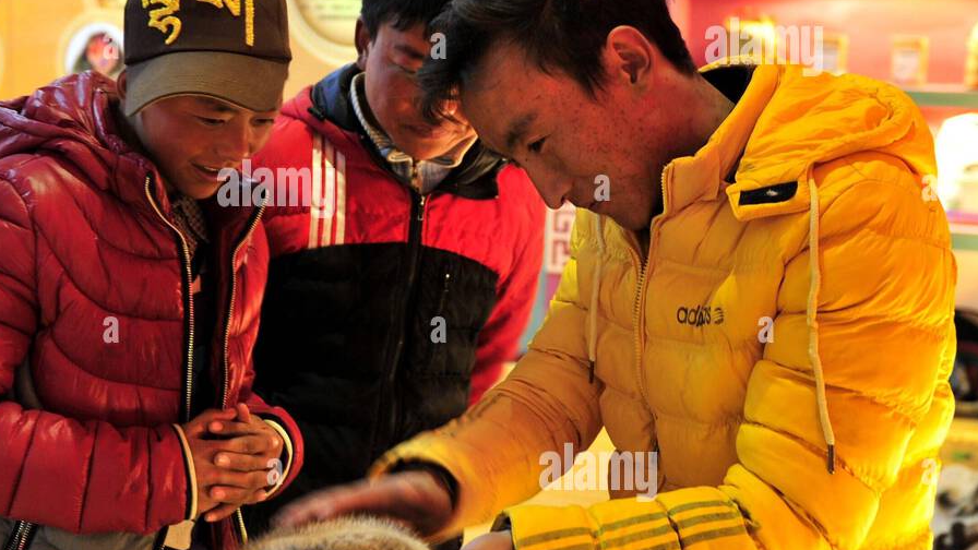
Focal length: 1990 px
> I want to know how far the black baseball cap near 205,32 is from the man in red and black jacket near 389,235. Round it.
53 cm.
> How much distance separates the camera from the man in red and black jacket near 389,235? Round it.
280 cm.
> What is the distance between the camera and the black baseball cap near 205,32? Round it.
239 cm.
